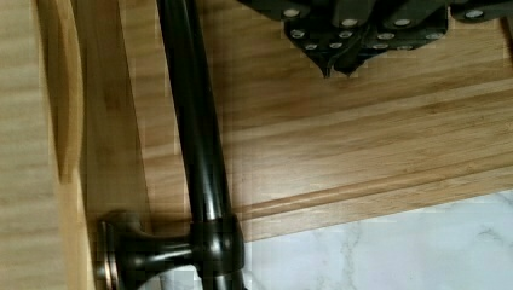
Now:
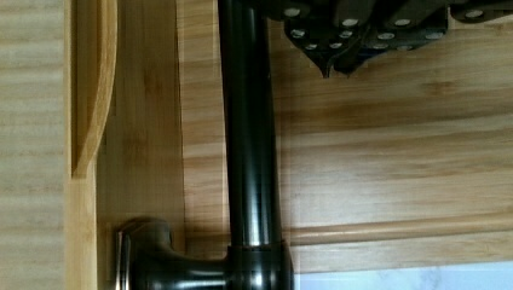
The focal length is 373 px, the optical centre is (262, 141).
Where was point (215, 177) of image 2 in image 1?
[172, 172]
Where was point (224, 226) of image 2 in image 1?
[185, 212]
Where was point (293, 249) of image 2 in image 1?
[243, 222]
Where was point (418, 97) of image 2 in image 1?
[329, 91]
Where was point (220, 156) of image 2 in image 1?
[174, 154]
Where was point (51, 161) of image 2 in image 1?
[22, 175]
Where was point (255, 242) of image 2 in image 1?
[212, 217]
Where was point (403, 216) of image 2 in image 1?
[327, 186]
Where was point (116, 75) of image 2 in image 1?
[84, 97]
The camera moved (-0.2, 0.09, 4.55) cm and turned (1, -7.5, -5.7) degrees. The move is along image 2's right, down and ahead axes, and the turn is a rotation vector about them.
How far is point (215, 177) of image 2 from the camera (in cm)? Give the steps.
Same point in image 1: (172, 172)
Lens distortion: small
Corrected for the turn = (172, 172) rotated by (-1, 7.5, 5.7) degrees = (219, 171)
Disparity in y = 171 - 177 = -6 px, too small to triangulate
Depth by eye ≈ 21.8 cm
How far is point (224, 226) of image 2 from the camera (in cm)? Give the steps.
Same point in image 1: (185, 212)
Lens distortion: small
Corrected for the turn = (185, 212) rotated by (-1, 7.5, 5.7) degrees = (228, 212)
Disparity in y = 212 - 226 = -14 px
Pixels from centre = 212 - 141 = 71 px
Depth = (focal length · move down - pixels from centre · move ahead) / disparity = (373 · 0.09 - 71 · 4.55) / (-14) = (33.57 - 323.05) / (-14) = -289.48 / (-14) = 20.7 cm
